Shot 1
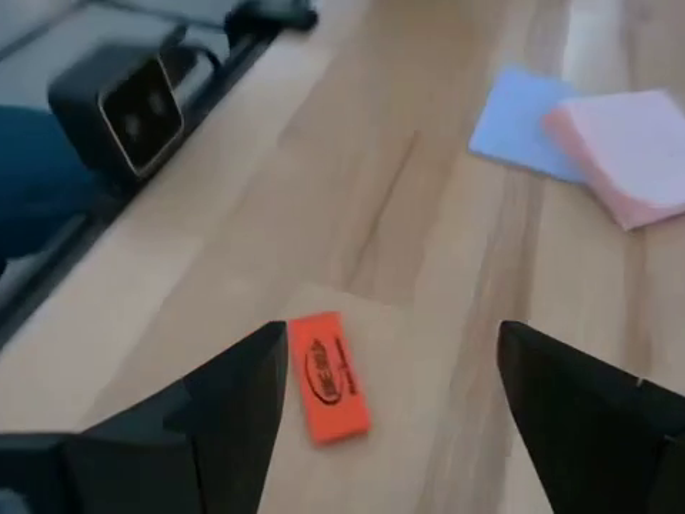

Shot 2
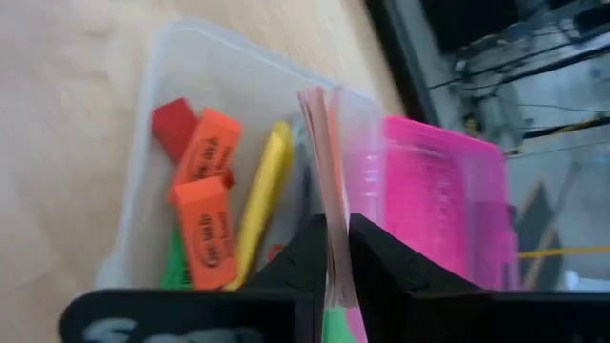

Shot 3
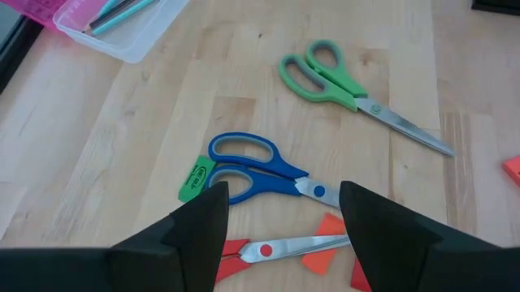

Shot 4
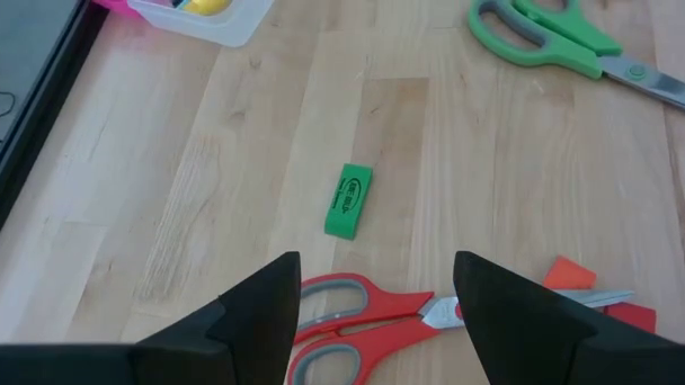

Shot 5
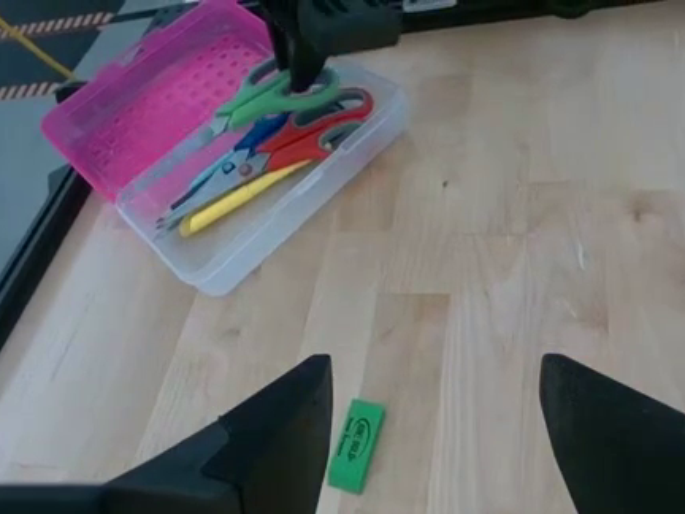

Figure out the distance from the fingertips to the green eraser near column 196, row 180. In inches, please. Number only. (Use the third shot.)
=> 6.6
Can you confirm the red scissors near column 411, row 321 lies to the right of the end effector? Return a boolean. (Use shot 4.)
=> True
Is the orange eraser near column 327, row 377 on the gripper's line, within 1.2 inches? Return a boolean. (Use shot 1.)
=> False
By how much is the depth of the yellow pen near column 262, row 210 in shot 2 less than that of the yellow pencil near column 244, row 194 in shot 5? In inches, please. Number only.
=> 9.5
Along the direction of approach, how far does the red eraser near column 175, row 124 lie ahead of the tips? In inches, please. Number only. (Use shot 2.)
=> 1.7
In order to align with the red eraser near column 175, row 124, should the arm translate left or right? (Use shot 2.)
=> left
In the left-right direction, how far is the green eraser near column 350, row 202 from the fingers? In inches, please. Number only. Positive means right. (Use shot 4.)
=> -0.3
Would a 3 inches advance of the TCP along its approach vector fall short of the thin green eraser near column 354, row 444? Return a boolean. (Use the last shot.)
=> True
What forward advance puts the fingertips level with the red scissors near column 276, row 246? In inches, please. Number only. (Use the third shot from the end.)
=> 3.3
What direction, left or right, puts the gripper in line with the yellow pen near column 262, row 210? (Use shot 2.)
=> left
